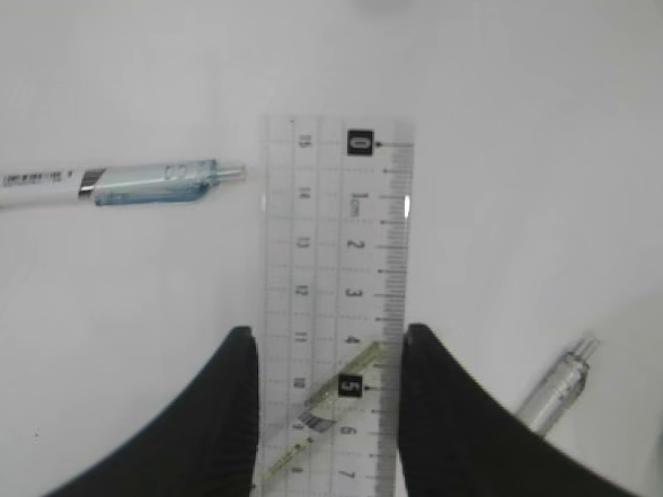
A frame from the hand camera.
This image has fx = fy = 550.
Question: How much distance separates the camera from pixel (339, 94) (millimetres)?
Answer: 232

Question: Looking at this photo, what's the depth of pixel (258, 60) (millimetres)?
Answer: 228

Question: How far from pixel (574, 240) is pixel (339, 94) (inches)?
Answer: 4.8

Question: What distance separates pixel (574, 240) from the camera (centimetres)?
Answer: 24.4

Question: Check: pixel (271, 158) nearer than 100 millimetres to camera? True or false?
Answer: false

